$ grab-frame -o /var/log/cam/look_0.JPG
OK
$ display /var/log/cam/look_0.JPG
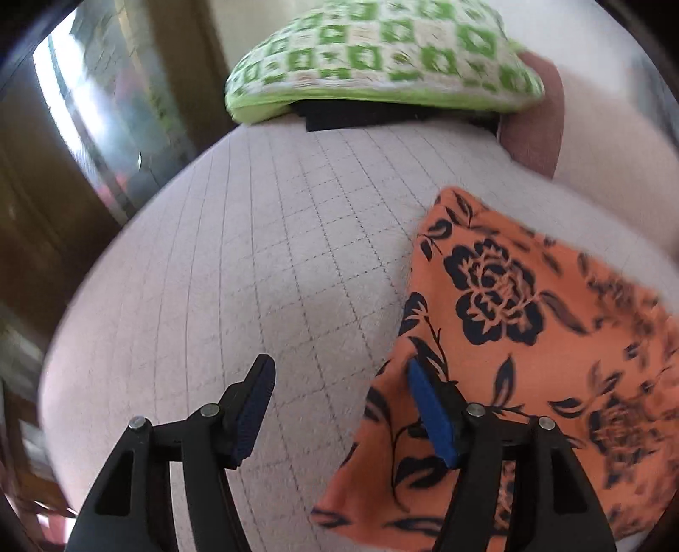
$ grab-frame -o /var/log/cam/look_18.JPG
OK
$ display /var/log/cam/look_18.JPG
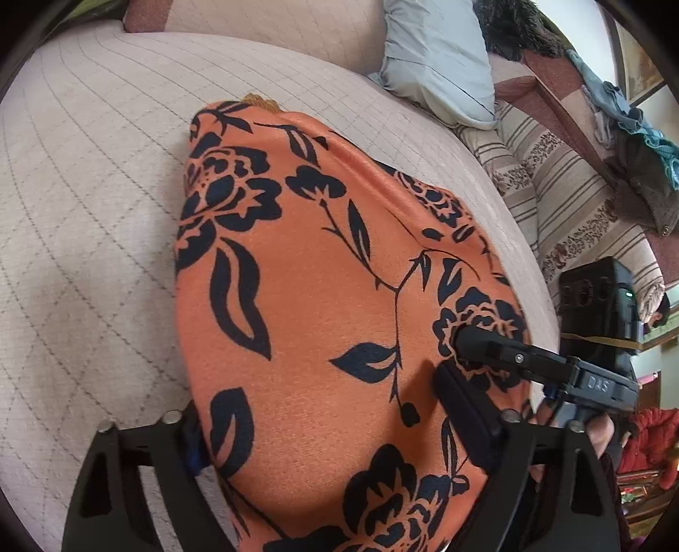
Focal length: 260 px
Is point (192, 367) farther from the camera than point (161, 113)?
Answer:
no
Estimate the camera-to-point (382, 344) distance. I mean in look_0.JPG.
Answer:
approx. 17.6 cm
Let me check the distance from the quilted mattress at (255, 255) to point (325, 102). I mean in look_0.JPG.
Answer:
approx. 28.0 cm
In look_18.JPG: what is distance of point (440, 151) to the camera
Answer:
approx. 40.1 cm
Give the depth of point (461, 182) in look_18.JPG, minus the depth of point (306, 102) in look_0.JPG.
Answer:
5.7 cm
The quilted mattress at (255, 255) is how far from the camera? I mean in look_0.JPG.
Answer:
approx. 24.0 cm
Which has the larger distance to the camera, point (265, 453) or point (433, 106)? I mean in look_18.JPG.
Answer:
point (433, 106)
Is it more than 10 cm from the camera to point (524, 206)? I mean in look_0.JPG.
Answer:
yes
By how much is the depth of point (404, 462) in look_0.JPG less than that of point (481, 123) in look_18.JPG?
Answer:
33.4 cm
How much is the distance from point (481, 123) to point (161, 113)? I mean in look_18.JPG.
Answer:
approx. 61.7 cm
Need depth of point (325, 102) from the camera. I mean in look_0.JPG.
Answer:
approx. 32.9 cm
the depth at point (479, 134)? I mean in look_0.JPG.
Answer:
approx. 35.8 cm
